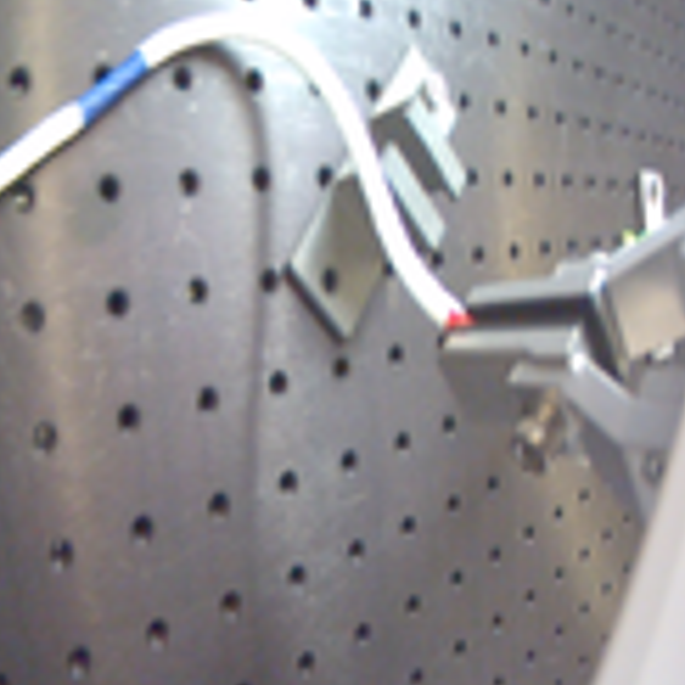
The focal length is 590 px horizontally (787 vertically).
[request] Given point (188,160) and point (356,350), return the one closer to the camera.
[reply] Going with point (188,160).
[request] Given point (143,14) and point (480,221), return the one closer to the camera.
[reply] Going with point (143,14).
[request] Given point (407,648) and point (64,429), return the one closer to the camera.
[reply] Going with point (64,429).
[request] Tell me the distance between the camera and point (496,654). [cm]
[reply] About 25.5 centimetres.
